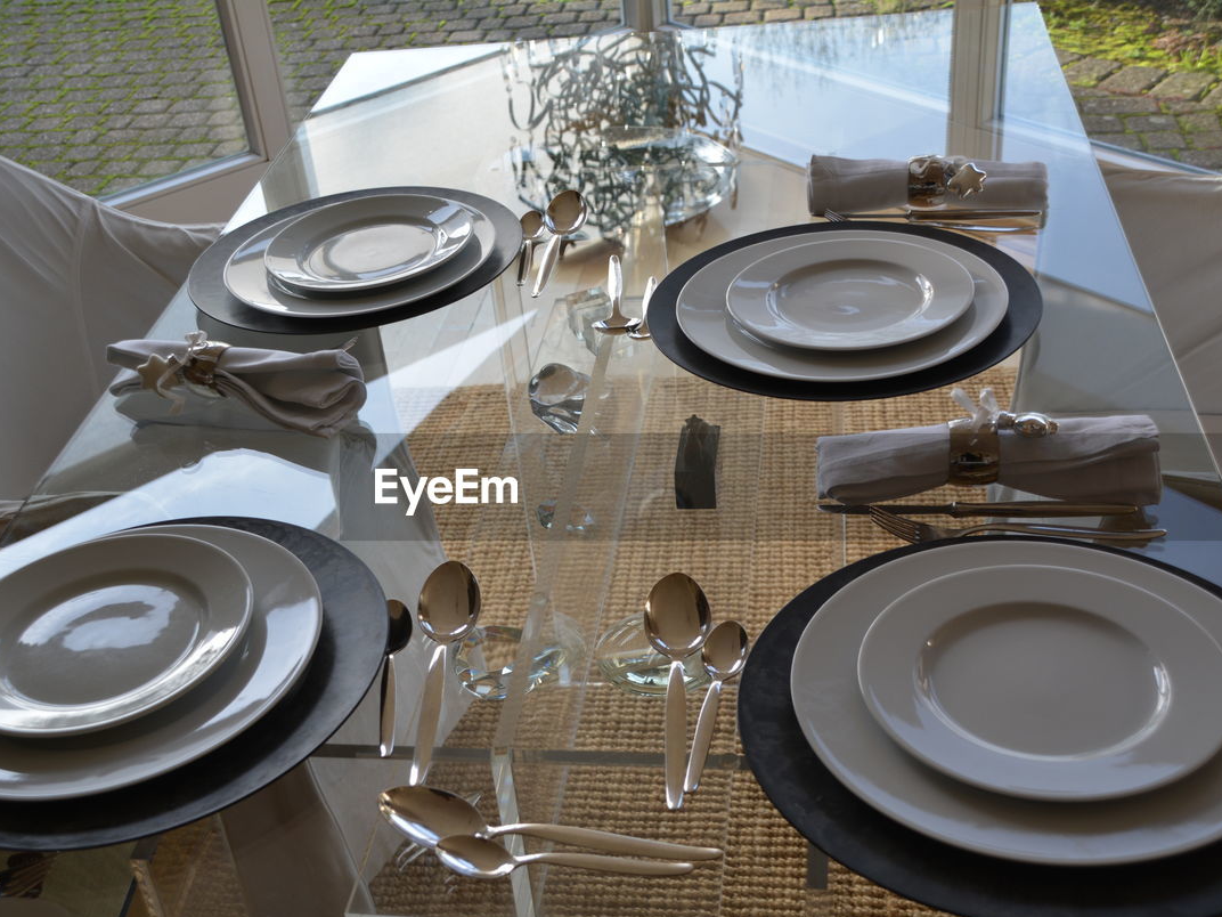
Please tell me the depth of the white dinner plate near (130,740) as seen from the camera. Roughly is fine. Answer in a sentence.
The range from the camera to the white dinner plate near (130,740) is 110 cm.
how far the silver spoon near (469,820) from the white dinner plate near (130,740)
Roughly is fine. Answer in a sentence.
Going straight from the silver spoon near (469,820) to the white dinner plate near (130,740) covers 21 cm.
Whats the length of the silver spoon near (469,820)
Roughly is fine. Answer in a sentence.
A ruler laid along the silver spoon near (469,820) would read about 20 cm.
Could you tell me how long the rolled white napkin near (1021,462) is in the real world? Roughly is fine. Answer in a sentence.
Tip to tip, the rolled white napkin near (1021,462) measures about 23 cm.
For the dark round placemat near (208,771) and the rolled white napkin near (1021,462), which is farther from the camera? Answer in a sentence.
Between the rolled white napkin near (1021,462) and the dark round placemat near (208,771), the one that lies farther from the camera is the rolled white napkin.
